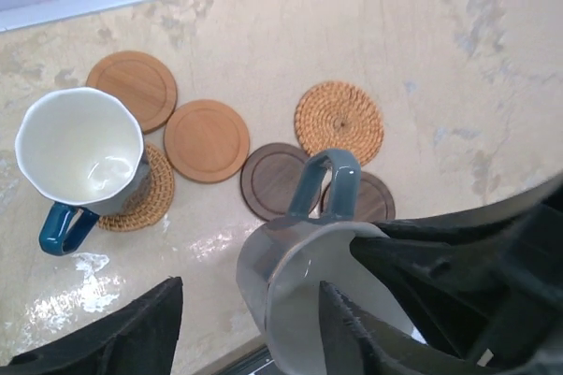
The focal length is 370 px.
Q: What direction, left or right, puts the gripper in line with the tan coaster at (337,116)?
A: right
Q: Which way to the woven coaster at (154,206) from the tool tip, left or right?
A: left
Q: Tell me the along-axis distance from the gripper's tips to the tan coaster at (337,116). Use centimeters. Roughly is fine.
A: 29 cm
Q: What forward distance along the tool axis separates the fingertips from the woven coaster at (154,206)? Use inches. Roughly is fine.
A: 7 in
